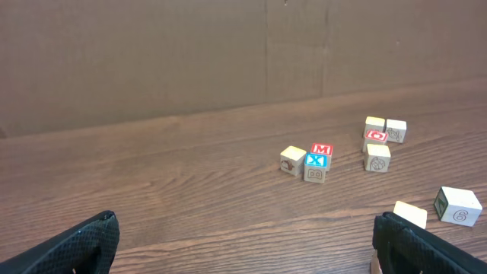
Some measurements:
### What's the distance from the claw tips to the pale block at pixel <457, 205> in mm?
approximately 300 millimeters

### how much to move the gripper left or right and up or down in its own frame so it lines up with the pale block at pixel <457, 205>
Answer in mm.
238 millimeters right; 115 millimeters down

